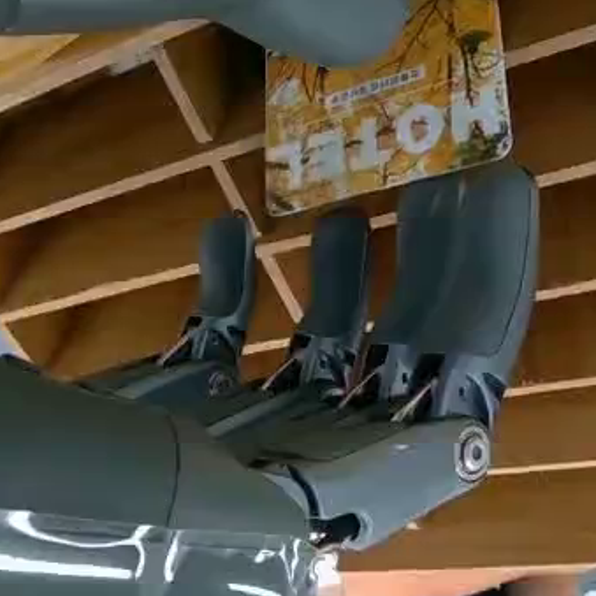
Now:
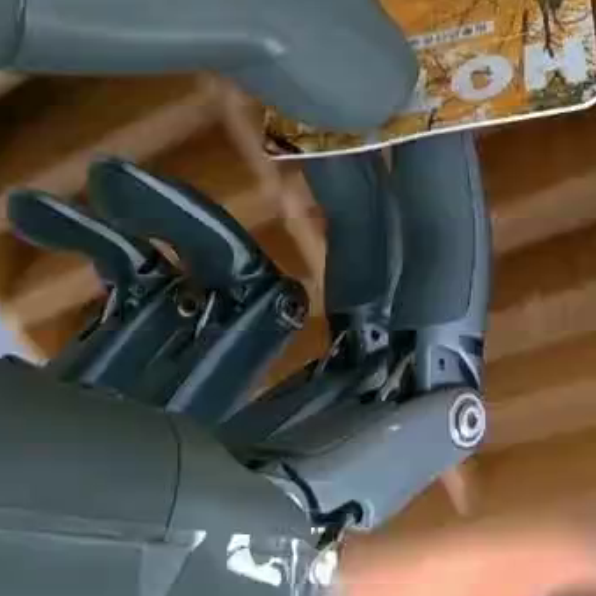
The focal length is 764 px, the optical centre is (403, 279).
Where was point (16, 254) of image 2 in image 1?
[12, 264]
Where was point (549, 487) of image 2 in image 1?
[495, 533]
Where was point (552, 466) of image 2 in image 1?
[501, 513]
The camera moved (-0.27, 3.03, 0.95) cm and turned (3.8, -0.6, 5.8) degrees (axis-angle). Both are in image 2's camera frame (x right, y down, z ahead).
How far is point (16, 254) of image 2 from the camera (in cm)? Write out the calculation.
In image 1: (12, 264)
Lens distortion: small
Corrected for the turn = (12, 264) rotated by (-3.8, 0.6, -5.8) degrees = (24, 354)
Parallax in y = 354 - 254 = 100 px
Pixels from centre = 354 - 279 = 75 px
Depth = (focal length · move down - pixels from centre · move ahead) / parallax = (764 · 3.03 - 75 · 0.95) / 100 = (2314.92 - 71.25) / 100 = 2243.67 / 100 = 22.4 cm
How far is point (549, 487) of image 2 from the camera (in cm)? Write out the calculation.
In image 1: (495, 533)
Lens distortion: small
Corrected for the turn = (495, 533) rotated by (-3.8, 0.6, -5.8) degrees = (534, 580)
Parallax in y = 580 - 487 = 93 px
Pixels from centre = 580 - 279 = 301 px
Depth = (focal length · move down - pixels from centre · move ahead) / parallax = (764 · 3.03 - 301 · 0.95) / 93 = (2314.92 - 285.95) / 93 = 2028.97 / 93 = 21.8 cm
